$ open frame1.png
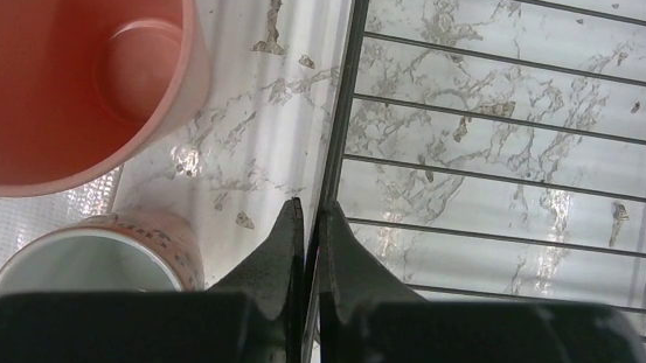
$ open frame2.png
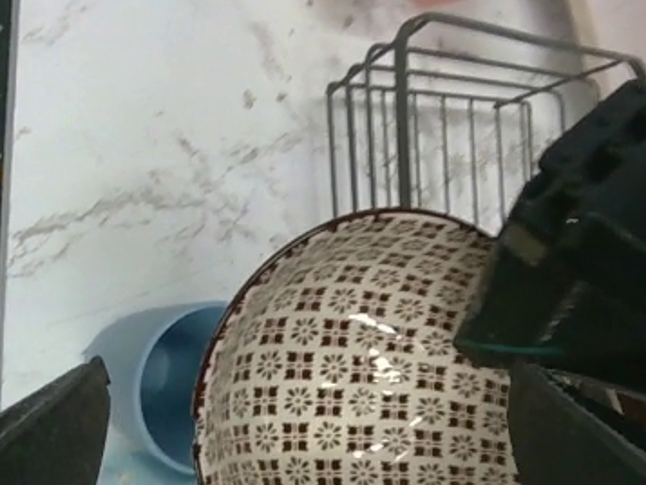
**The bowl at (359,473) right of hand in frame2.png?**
Yes

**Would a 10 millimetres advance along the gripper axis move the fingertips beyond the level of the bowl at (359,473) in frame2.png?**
No

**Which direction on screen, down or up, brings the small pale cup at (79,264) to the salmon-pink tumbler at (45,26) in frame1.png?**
Up

